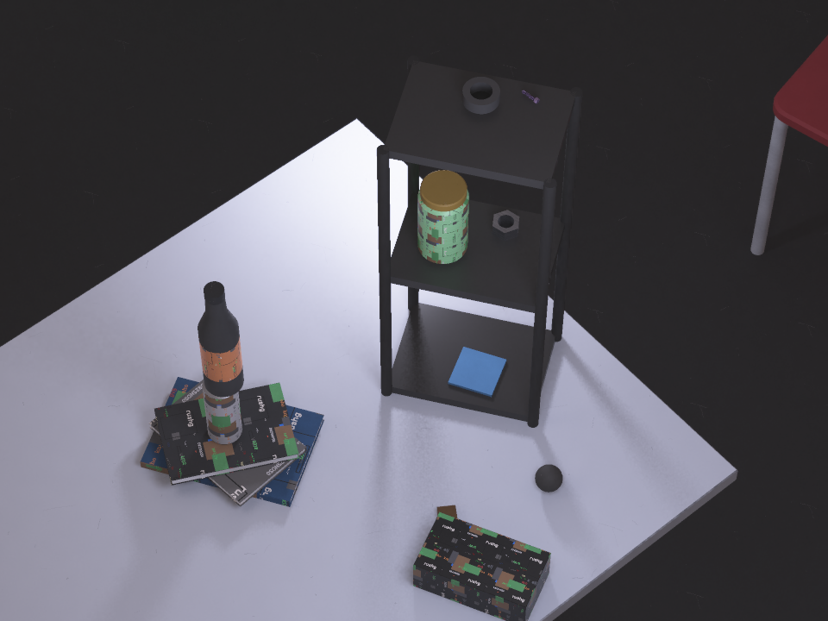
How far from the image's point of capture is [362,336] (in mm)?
3967

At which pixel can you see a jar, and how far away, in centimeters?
(442, 216), 356.7 centimeters

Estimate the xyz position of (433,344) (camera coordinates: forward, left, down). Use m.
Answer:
(3.938, -0.031, 0.054)

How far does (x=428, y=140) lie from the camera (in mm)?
3427

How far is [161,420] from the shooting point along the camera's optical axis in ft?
12.551

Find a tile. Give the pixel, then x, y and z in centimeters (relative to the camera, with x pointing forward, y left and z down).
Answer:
[477, 372], at (390.1, -10.0, 9.7)

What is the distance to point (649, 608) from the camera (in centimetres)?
462.4

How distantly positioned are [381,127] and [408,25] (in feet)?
0.982

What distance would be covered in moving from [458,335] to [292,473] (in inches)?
14.36

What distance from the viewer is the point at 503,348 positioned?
154.85 inches

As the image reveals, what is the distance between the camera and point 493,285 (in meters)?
3.643

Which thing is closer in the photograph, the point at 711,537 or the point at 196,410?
the point at 196,410

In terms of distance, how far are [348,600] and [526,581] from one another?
0.891 feet

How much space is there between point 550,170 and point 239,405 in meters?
0.666

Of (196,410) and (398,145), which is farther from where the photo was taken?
(196,410)

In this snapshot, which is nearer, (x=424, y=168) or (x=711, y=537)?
(x=711, y=537)

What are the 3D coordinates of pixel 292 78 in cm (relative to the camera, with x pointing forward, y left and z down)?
(538.8, 26.4, -50.5)

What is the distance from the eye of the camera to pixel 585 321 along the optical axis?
5.010 m

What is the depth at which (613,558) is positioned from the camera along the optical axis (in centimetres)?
372.9
